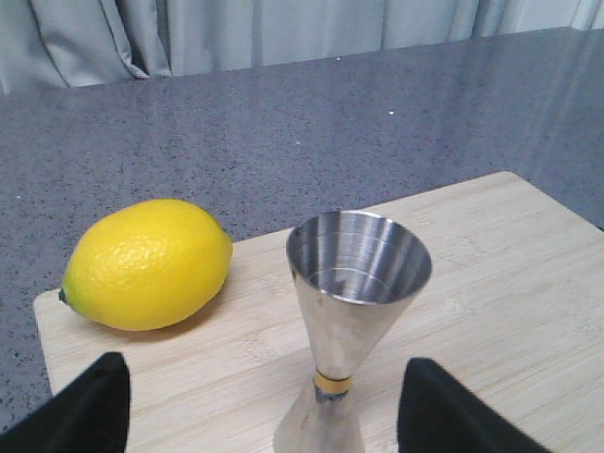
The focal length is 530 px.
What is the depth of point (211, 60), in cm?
63.9
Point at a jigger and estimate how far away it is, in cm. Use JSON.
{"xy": [348, 338], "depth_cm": 17.4}
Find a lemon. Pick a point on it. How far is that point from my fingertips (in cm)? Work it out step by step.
Where the fingertips would meet: at (267, 391), depth ≈ 11.6 cm
Lemon: at (147, 264), depth ≈ 25.8 cm
Ahead = object depth - fingertip depth = 25.8 - 11.6 = 14.2 cm
Right of the fingertips ≈ -5.8 cm
Down from the fingertips ≈ -2.1 cm
Distance = sqrt(ahead^2 + right^2 + down^2) = sqrt(14.2^2 + (-5.8)^2 + (-2.1)^2) = 15.5 cm
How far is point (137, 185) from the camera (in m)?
0.440
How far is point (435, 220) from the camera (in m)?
0.393
